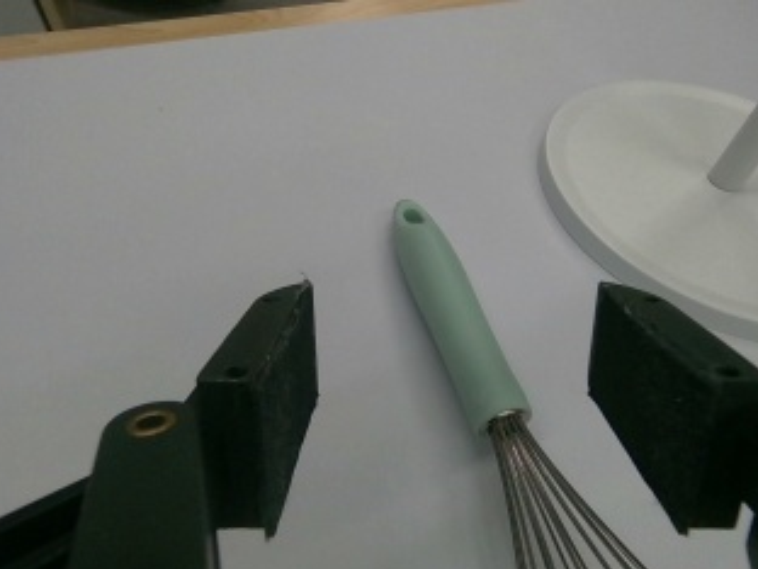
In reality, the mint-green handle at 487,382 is 2.2 cm wide.
